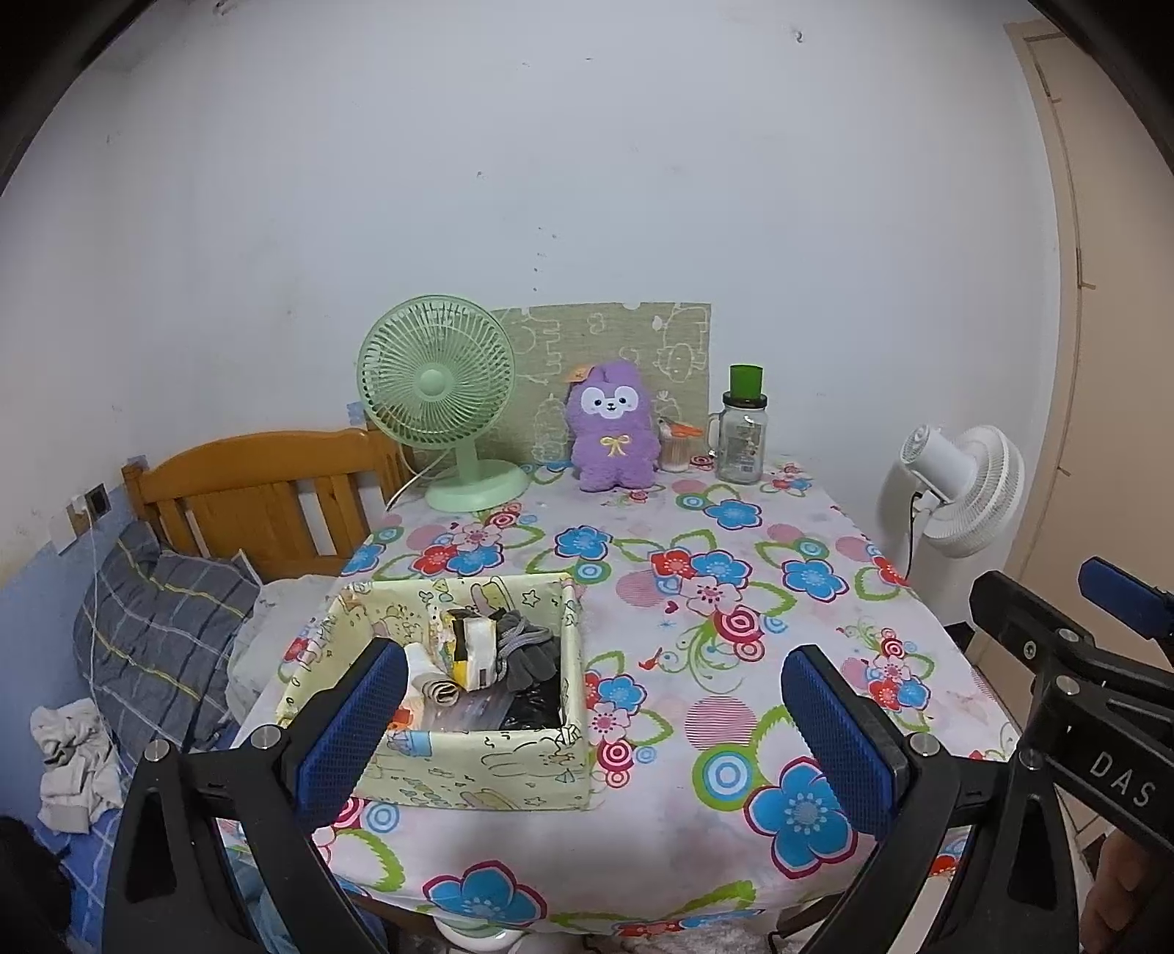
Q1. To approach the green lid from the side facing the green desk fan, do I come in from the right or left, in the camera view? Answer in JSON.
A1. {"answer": "left"}

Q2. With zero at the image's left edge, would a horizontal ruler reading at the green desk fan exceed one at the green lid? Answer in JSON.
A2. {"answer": "no"}

